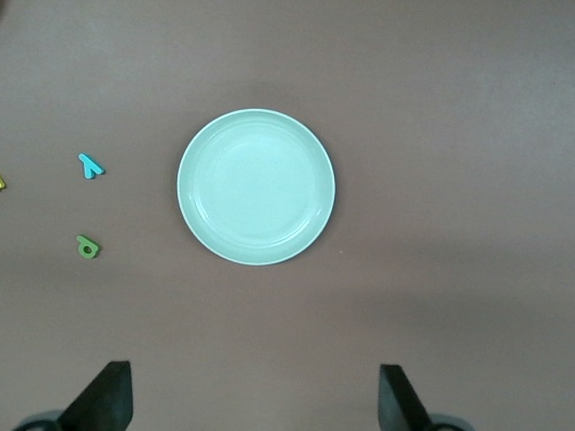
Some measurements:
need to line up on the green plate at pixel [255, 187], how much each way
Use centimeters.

Left: 2.7 cm; up: 5.7 cm

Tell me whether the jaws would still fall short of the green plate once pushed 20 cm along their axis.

Yep

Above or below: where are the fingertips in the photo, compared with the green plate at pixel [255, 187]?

Below

